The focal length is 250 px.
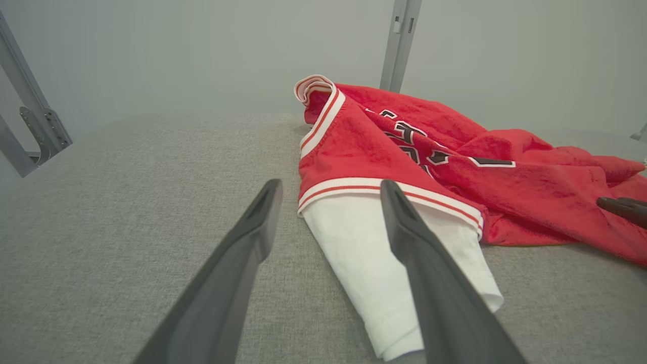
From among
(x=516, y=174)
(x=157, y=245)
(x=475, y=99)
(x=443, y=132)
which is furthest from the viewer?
(x=475, y=99)

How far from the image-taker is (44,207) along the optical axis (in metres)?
0.226

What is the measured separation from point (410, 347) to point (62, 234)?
0.928 ft

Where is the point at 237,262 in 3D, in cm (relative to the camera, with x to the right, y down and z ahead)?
(-2.4, 2.4, 6.9)

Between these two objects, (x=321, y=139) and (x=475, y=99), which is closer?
(x=321, y=139)

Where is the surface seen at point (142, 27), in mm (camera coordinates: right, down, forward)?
(-445, -366, 590)

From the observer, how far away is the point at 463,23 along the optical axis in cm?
63.2

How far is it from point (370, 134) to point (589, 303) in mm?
219

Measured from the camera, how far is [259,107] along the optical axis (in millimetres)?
729

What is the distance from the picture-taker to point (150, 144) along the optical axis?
0.315 m

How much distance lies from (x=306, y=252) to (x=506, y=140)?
24.7cm

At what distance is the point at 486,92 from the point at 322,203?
2.582 feet

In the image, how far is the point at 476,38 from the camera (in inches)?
25.80

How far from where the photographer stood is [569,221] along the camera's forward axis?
206 mm

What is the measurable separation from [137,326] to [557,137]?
2.009ft

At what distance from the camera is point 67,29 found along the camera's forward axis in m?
0.576

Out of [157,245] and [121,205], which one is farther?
[121,205]

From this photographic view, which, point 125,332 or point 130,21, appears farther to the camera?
point 130,21

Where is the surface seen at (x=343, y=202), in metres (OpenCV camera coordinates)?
(0.018, 0.023, 0.205)

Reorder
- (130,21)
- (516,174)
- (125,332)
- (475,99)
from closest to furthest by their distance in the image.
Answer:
(125,332) → (516,174) → (130,21) → (475,99)

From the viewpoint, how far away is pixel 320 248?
0.200 meters

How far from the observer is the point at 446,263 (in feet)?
0.223

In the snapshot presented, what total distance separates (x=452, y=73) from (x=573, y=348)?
724mm
